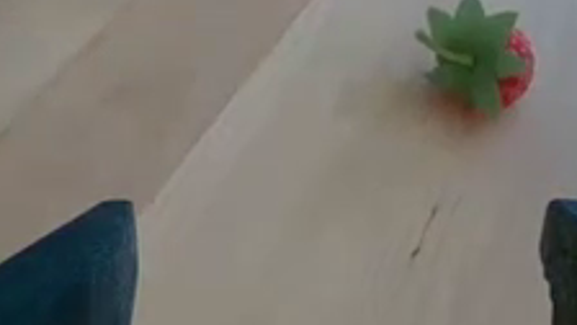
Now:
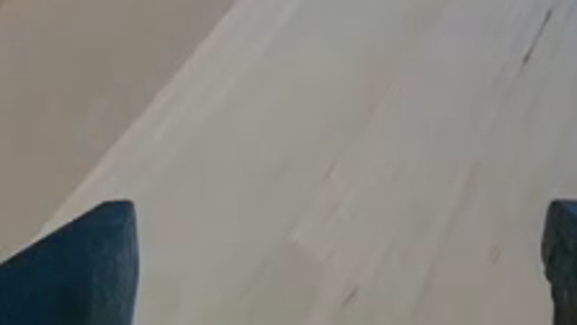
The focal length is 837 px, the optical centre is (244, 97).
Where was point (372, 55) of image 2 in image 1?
[270, 258]
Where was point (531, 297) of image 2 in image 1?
out of view
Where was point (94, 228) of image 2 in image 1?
on the gripper
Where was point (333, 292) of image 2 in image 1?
out of view
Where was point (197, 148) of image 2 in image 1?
out of view
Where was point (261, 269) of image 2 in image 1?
out of view
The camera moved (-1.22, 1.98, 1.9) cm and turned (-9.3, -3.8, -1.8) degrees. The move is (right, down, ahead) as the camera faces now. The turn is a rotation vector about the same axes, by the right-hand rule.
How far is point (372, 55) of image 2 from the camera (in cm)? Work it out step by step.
Same point in image 1: (270, 258)
Lens distortion: small
Without the rotation = (270, 258) rotated by (9.3, 3.8, 1.8) degrees = (322, 122)
Disparity in y = 122 - 55 = 67 px
Pixels from centre = 122 - 97 = 25 px
Depth = (focal length * move down - pixels from centre * move ahead) / disparity = (837 * 1.98 - 25 * 1.9) / 67 = (1657.26 - 47.5) / 67 = 1609.76 / 67 = 24.0 cm
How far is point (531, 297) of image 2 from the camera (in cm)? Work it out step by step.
Same point in image 1: out of view, so can't triangulate
Estimated depth: about 21.8 cm
